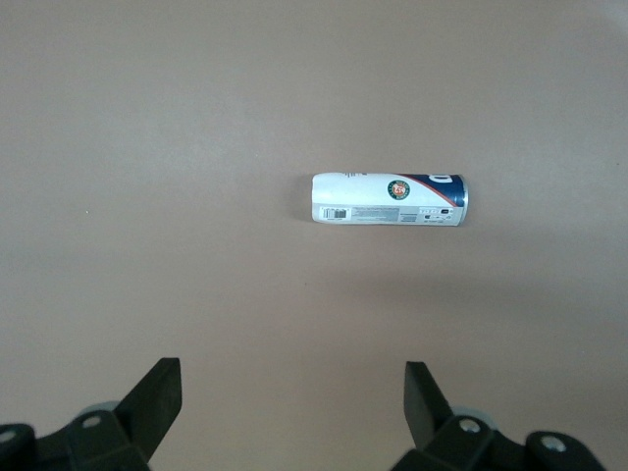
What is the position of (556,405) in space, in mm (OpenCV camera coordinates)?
(397, 274, 623)

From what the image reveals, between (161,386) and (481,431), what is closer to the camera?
(481,431)

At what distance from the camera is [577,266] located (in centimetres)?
59.3

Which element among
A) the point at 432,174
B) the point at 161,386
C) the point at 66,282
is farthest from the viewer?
the point at 66,282

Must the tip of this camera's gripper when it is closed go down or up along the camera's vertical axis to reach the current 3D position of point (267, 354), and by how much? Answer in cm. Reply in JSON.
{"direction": "down", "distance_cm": 12.7}

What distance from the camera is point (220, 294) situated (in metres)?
0.61

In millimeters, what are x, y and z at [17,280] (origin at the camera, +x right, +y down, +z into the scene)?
(-493, 66, 619)

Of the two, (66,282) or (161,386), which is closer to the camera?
(161,386)

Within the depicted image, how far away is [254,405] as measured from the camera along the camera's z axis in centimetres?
63.8

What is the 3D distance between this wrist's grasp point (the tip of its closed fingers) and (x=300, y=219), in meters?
0.44

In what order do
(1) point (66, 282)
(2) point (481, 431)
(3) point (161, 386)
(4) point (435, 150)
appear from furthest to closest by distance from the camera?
(1) point (66, 282) → (4) point (435, 150) → (3) point (161, 386) → (2) point (481, 431)

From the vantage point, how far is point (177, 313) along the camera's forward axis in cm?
62.0

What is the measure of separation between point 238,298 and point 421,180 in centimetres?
33.5

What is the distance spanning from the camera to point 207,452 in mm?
653

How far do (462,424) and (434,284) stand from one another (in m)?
0.52

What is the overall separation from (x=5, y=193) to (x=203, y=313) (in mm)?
367

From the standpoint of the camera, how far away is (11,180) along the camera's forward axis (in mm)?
597

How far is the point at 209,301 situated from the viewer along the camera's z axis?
2.021ft

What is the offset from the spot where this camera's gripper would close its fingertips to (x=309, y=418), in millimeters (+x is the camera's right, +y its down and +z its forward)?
(-2, 239, 475)

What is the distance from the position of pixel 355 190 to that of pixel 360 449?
444 millimetres

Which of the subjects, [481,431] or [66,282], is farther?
[66,282]

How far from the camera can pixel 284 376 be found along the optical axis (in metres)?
0.63

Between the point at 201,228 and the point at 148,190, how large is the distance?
101 millimetres

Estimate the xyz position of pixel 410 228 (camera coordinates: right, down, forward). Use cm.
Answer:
(14.6, -1.8, 59.2)

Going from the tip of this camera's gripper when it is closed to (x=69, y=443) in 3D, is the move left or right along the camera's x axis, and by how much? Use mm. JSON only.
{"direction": "left", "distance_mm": 53}

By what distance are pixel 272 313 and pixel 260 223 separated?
14.7cm

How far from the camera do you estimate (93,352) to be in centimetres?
63.2
